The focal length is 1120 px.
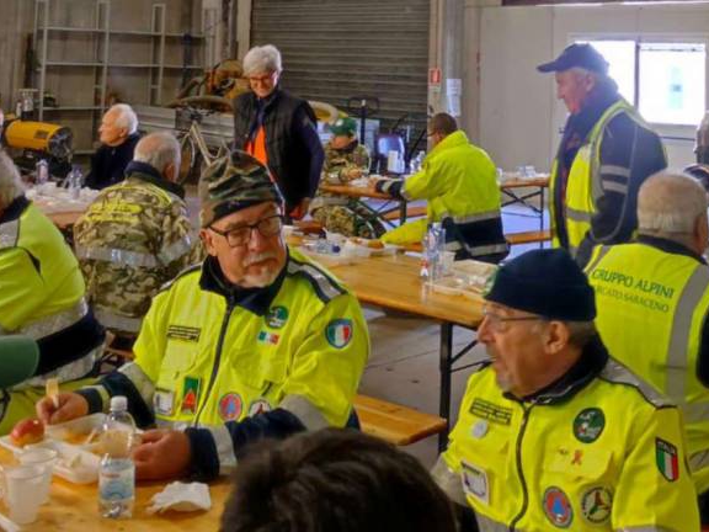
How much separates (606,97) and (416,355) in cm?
238

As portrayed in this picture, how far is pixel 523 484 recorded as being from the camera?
2516mm

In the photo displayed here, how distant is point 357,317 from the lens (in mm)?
2875

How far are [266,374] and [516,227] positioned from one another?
30.4 ft

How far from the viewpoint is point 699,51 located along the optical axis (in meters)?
11.5

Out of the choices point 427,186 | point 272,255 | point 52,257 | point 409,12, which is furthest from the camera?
point 409,12

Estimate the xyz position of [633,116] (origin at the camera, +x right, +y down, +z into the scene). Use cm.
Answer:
(126, -67, 505)

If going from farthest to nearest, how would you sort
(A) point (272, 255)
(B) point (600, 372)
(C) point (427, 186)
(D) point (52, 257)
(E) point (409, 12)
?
(E) point (409, 12), (C) point (427, 186), (D) point (52, 257), (A) point (272, 255), (B) point (600, 372)

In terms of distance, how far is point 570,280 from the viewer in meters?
2.49

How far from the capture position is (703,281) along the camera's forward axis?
3191 millimetres

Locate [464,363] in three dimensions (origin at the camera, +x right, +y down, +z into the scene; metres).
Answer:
(0.68, 0.60, 6.87)

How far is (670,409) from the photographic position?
2.38 meters

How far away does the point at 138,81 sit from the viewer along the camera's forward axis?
16108mm

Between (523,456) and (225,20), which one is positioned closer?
(523,456)

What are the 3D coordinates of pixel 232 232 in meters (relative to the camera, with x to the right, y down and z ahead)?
(-0.32, -0.09, 2.94)

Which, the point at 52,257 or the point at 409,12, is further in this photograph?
the point at 409,12

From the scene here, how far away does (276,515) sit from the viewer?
1.06 m

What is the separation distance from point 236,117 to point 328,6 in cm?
817

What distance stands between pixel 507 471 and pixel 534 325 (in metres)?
0.34

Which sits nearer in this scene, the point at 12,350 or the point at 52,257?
the point at 12,350

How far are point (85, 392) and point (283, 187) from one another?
4139 mm

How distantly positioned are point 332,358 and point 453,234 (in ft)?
13.0

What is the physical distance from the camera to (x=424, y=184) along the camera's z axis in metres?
6.73
